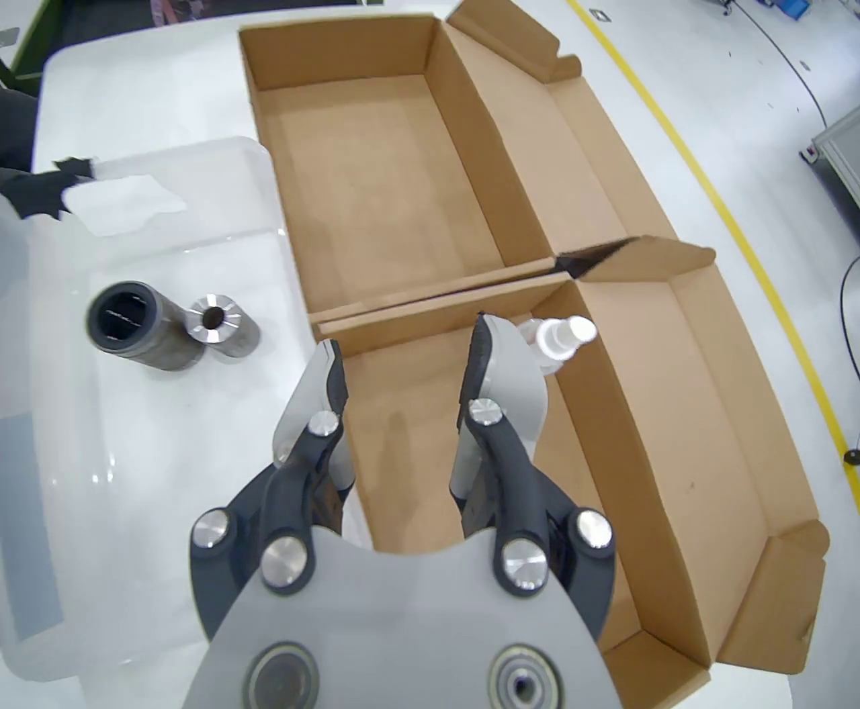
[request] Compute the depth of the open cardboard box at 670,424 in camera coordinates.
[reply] 26.5 cm
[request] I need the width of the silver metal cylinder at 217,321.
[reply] 3.5 cm
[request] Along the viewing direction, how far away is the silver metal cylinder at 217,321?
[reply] 24.3 cm
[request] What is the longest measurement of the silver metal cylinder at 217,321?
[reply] 5.6 cm
